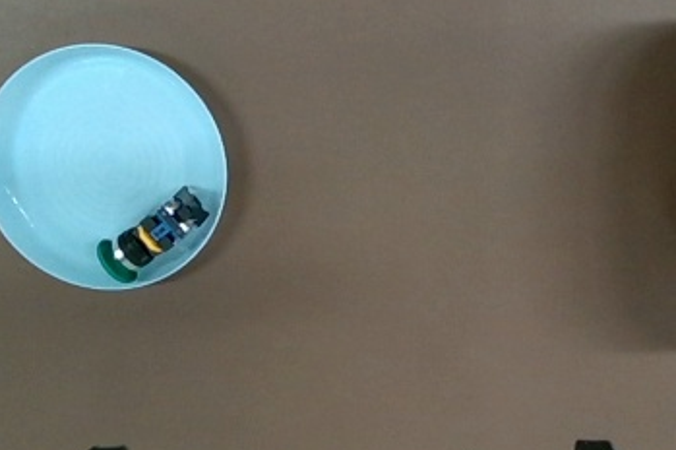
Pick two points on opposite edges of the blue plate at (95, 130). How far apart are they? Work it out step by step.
Real size ~ 18.4 cm
Opposite edges: (101, 45), (101, 289)
Size in the image = 289 - 45 = 244 px
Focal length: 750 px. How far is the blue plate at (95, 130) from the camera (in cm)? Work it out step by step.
Depth = focal length * real size / size in the image = 750 * 18.4 / 244 = 56.6 cm
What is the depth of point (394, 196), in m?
0.57
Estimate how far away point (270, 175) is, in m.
0.57
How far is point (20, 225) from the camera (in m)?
0.58
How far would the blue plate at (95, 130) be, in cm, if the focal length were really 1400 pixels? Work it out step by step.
Depth = focal length * real size / size in the image = 1400 * 18.4 / 244 = 105.6 cm
